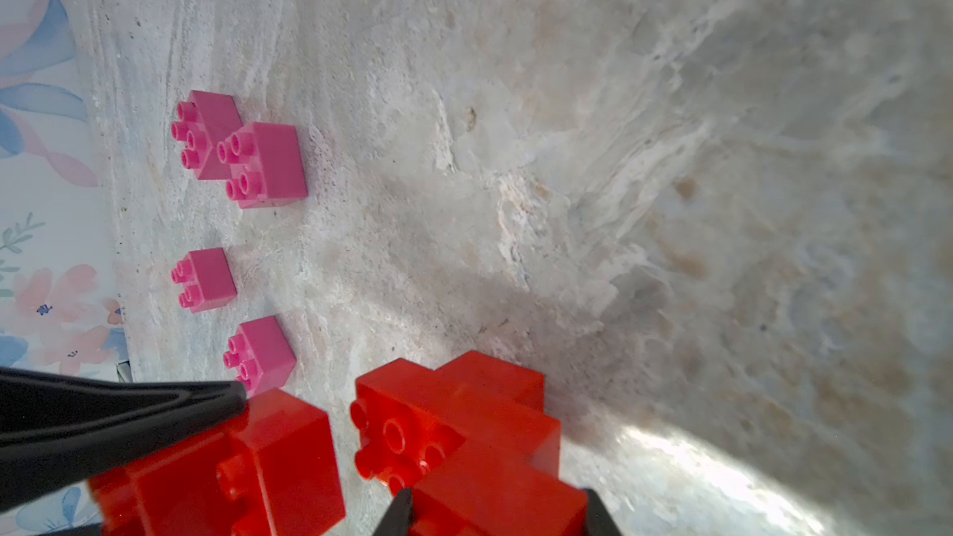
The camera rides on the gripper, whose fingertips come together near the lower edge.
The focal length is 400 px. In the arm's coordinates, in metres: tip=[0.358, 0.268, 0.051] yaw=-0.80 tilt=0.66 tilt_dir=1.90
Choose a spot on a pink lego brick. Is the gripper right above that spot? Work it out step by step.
Pink lego brick: pixel (202, 271)
Where the gripper would land: (581, 433)
Gap right in the picture ≈ -0.256 m
Gap up in the picture ≈ 0.022 m
Picture right, in the arm's axes = (cos(yaw), sin(yaw)) = (cos(-0.80), sin(-0.80)) = (0.697, -0.717)
Picture up, in the arm's axes = (-sin(yaw), cos(yaw)) = (0.717, 0.697)
Move = gap right × picture right + gap up × picture up = -0.256 × (0.697, -0.717) + 0.022 × (0.717, 0.697) = (-0.163, 0.199) m
Target = tip + move = (0.358, 0.268) + (-0.163, 0.199) = (0.195, 0.467) m
Distance to move = √((-0.163)² + 0.199²) = 0.257 m
Lined up (within 0.02 m)? 0.257 ≥ 0.02, so no
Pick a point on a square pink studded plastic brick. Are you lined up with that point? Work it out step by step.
Square pink studded plastic brick: pixel (258, 151)
Where the gripper would land: (581, 433)
Gap right in the picture ≈ -0.149 m
Gap up in the picture ≈ 0.085 m
Picture right, in the arm's axes = (cos(yaw), sin(yaw)) = (cos(-0.80), sin(-0.80)) = (0.697, -0.717)
Picture up, in the arm's axes = (-sin(yaw), cos(yaw)) = (0.717, 0.697)
Move = gap right × picture right + gap up × picture up = -0.149 × (0.697, -0.717) + 0.085 × (0.717, 0.697) = (-0.043, 0.166) m
Target = tip + move = (0.358, 0.268) + (-0.043, 0.166) = (0.315, 0.434) m
Distance to move = √((-0.043)² + 0.166²) = 0.171 m
Lined up (within 0.02 m)? 0.171 ≥ 0.02, so no
